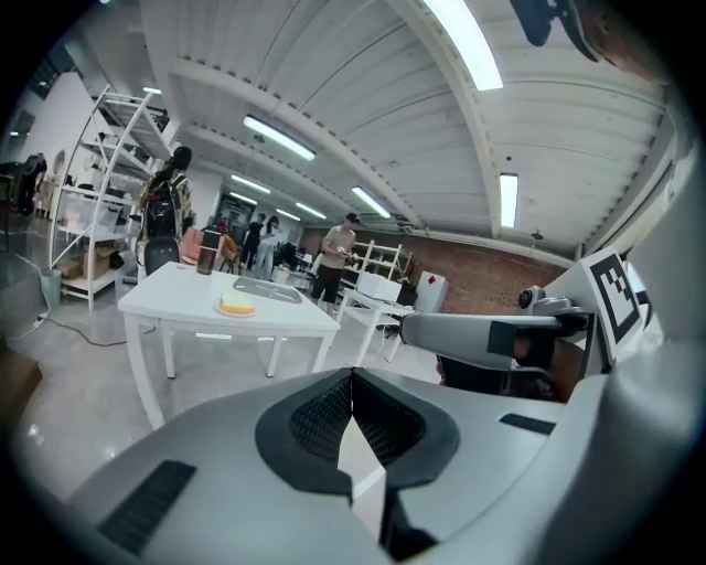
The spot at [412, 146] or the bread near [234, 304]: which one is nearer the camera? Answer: Pretty sure it's the bread near [234, 304].
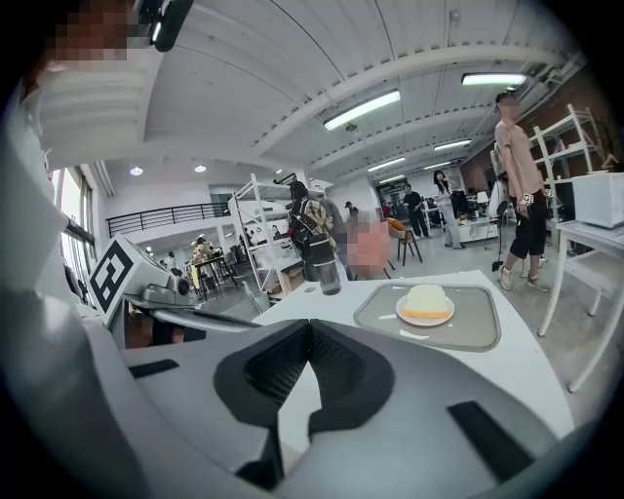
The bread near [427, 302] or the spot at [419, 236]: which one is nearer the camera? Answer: Pretty sure it's the bread near [427, 302].
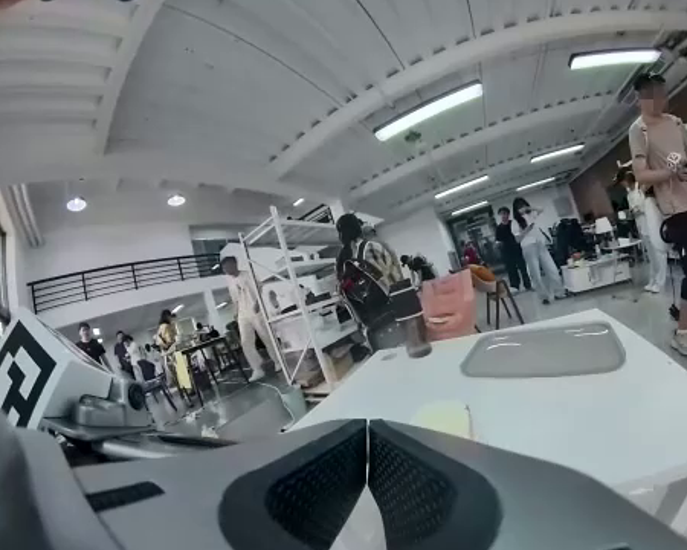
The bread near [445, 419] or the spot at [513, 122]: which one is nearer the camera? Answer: Pretty sure it's the bread near [445, 419].
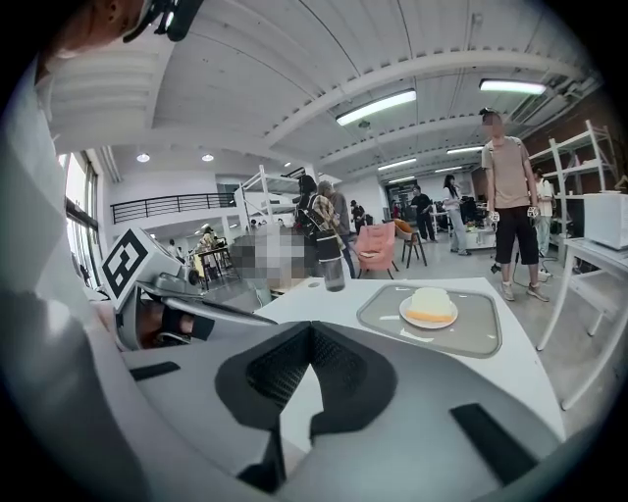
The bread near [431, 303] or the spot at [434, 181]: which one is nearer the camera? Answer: Pretty sure it's the bread near [431, 303].
